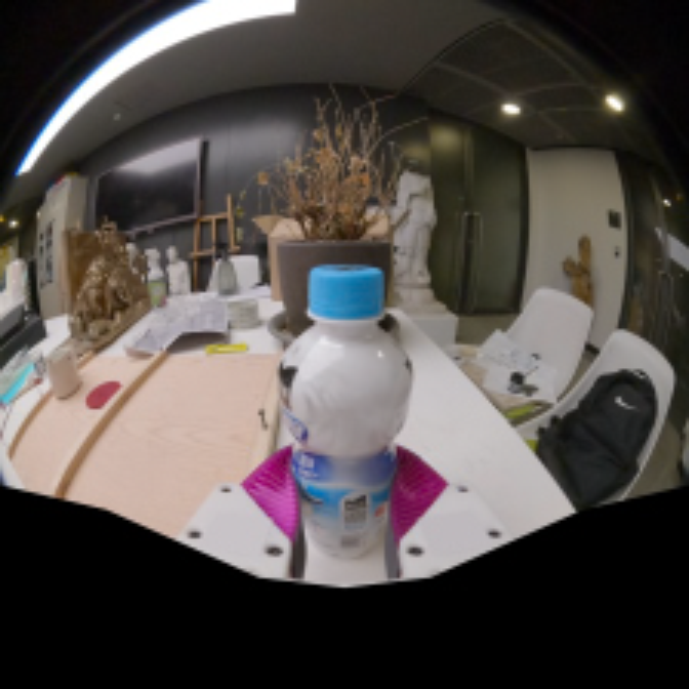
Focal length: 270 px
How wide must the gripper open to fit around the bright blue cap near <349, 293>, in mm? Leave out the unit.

18

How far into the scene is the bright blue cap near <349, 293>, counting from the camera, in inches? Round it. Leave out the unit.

3

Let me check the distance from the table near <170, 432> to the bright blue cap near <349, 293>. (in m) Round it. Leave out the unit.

0.32

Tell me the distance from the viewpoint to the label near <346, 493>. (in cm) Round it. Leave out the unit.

10

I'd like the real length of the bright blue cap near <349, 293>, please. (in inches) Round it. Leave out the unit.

1

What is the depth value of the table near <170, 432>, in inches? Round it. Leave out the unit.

11

